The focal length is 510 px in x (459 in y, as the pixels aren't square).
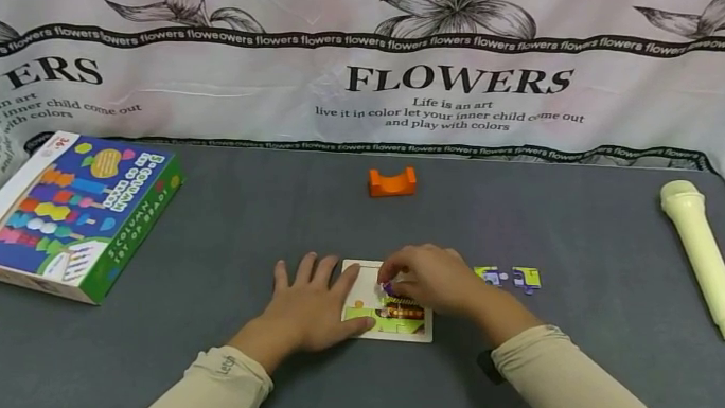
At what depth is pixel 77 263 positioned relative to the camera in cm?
56.6

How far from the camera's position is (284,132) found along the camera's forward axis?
0.768m

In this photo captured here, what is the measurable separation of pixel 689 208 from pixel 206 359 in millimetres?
613

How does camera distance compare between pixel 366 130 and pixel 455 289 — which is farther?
pixel 366 130

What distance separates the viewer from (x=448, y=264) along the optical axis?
20.72 inches

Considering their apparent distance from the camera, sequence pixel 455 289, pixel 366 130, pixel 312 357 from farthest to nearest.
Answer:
pixel 366 130, pixel 312 357, pixel 455 289

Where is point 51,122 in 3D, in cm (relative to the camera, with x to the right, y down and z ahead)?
(-44.4, -12.8, 73.9)

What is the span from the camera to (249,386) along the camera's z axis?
41.7 centimetres

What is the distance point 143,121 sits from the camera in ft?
2.443

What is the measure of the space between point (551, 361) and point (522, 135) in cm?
44.4

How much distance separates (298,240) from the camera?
664 mm

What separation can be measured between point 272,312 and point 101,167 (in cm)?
32.6

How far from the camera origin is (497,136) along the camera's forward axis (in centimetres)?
77.0

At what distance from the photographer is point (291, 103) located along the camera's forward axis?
72.6cm

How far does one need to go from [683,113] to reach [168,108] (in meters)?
0.746

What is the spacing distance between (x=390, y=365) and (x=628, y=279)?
12.46 inches

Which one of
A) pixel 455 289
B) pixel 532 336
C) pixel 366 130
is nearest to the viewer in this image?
pixel 532 336

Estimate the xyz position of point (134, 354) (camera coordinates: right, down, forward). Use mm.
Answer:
(-250, 183, 562)

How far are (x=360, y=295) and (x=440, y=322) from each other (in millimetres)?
99

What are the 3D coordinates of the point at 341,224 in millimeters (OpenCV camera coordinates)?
(-28, 30, 689)

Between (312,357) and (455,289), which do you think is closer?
(455,289)

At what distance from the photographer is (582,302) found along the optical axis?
0.606 meters
